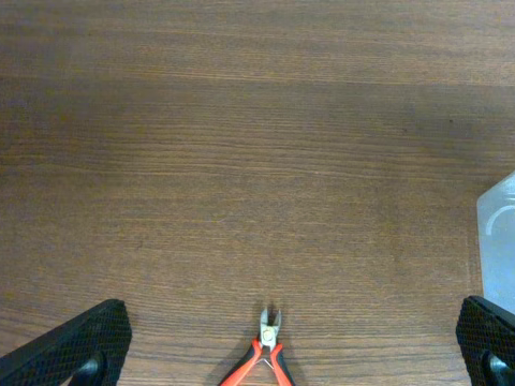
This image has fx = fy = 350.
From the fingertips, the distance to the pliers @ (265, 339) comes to 7.9 in.
